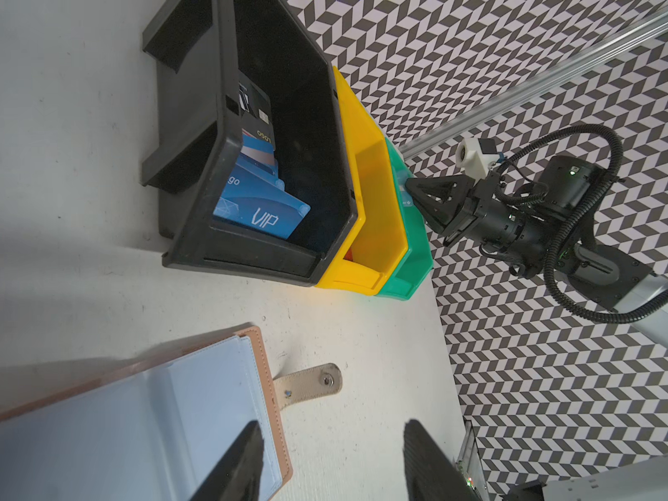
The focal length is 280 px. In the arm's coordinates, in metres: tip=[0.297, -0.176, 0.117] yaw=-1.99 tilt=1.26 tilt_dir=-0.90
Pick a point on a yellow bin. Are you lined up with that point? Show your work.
Yellow bin: at (377, 237)
Where the gripper would land if it went straight down: (167, 433)
Offset right in the picture ≈ 0.176 m
Offset up in the picture ≈ 0.197 m
Picture right, in the arm's axes = (cos(yaw), sin(yaw)) = (cos(-1.99), sin(-1.99)) = (-0.407, -0.913)
Picture up, in the arm's axes = (-sin(yaw), cos(yaw)) = (0.913, -0.407)
Move = offset right · picture right + offset up · picture up = 0.176 · (-0.407, -0.913) + 0.197 · (0.913, -0.407) = (0.108, -0.241) m
Goal = tip + move = (0.297, -0.176) + (0.108, -0.241) = (0.405, -0.417) m
Distance to move = √(0.108² + (-0.241)²) = 0.264 m
Lined up (within 0.02 m)? 0.264 ≥ 0.02, so no
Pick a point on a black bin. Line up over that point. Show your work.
Black bin: at (218, 25)
Where the gripper would land if it went straight down: (167, 433)
Offset right in the picture ≈ -0.066 m, after correcting for the viewing angle (in raw pixels, the point is right of the landing spot)
Offset up in the picture ≈ 0.163 m
Picture right, in the arm's axes = (cos(yaw), sin(yaw)) = (cos(-1.99), sin(-1.99)) = (-0.407, -0.913)
Picture up, in the arm's axes = (-sin(yaw), cos(yaw)) = (0.913, -0.407)
Move = offset right · picture right + offset up · picture up = -0.066 · (-0.407, -0.913) + 0.163 · (0.913, -0.407) = (0.176, -0.006) m
Goal = tip + move = (0.297, -0.176) + (0.176, -0.006) = (0.473, -0.182) m
Distance to move = √(0.176² + (-0.006)²) = 0.176 m
Lined up already (within 0.02 m)? 0.176 ≥ 0.02, so no
